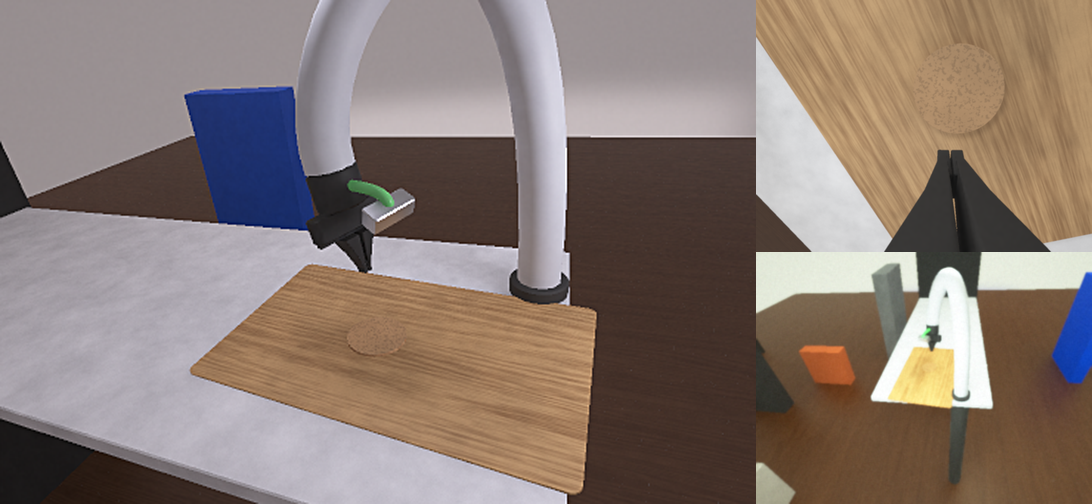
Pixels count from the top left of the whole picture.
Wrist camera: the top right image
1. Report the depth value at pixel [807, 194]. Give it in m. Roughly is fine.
0.27 m.
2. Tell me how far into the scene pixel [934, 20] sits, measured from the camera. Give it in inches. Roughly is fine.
7 in.
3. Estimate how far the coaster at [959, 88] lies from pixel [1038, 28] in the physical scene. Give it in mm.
81 mm.
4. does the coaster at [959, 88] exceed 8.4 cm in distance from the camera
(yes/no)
Yes.
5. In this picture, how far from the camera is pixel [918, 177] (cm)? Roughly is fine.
23 cm.
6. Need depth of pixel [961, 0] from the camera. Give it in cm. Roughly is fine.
16 cm.
